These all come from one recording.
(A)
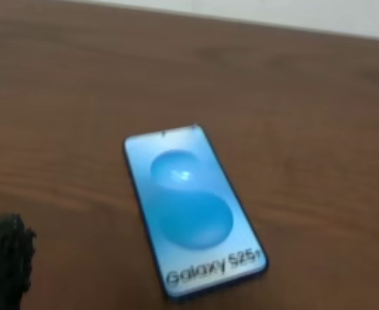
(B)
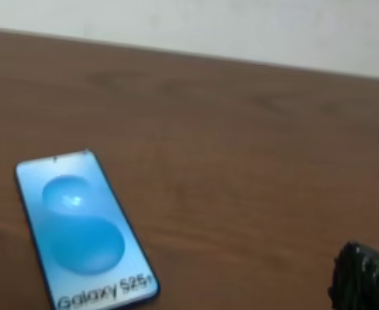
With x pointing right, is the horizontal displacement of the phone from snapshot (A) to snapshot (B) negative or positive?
Negative
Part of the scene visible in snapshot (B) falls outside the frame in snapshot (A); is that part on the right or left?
Right
